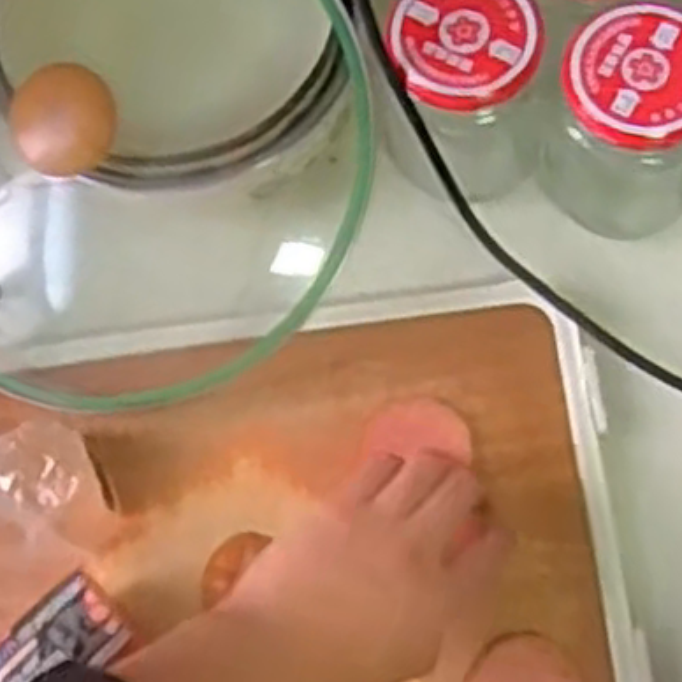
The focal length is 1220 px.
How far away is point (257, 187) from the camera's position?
0.716 meters

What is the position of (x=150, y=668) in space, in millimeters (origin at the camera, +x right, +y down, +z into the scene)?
(-78, 135, 512)

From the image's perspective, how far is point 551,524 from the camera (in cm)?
67.3

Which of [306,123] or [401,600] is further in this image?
[306,123]

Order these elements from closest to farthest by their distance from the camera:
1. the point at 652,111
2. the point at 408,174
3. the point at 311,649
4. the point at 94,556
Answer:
the point at 311,649 < the point at 652,111 < the point at 94,556 < the point at 408,174

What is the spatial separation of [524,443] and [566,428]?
0.026 meters

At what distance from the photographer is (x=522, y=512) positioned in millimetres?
676

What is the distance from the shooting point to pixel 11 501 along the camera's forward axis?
2.174 feet

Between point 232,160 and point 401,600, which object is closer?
point 401,600

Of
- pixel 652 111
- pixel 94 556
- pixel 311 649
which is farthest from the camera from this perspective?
pixel 94 556

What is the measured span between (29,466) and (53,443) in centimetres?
1.7

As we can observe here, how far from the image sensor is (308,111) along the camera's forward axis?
69.3 cm

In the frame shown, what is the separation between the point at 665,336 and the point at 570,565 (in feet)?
0.492

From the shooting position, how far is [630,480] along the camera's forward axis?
696 millimetres

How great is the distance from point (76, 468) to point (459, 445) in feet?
0.688

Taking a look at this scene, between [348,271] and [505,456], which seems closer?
[505,456]

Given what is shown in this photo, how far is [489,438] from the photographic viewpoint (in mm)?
691

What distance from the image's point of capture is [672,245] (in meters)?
0.745

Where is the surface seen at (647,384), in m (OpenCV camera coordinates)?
(0.179, 0.025, 0.699)

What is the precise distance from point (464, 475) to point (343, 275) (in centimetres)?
21.6

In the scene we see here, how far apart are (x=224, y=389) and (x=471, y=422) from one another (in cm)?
14.5

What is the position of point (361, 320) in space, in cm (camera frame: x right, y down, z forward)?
(1.2, -1.2, 72.4)

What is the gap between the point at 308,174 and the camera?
2.462 ft
